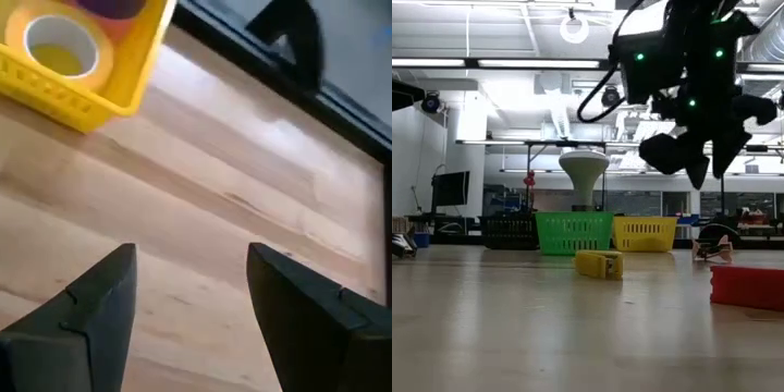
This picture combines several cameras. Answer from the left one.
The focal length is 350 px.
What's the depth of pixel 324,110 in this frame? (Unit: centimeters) approximately 34.2 centimeters
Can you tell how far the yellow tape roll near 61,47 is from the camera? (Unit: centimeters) approximately 21.1 centimeters
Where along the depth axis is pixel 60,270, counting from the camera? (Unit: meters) approximately 0.187 meters
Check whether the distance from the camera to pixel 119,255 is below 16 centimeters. yep
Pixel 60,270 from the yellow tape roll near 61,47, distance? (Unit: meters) approximately 0.135 meters
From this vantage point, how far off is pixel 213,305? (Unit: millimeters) approximately 233 millimeters
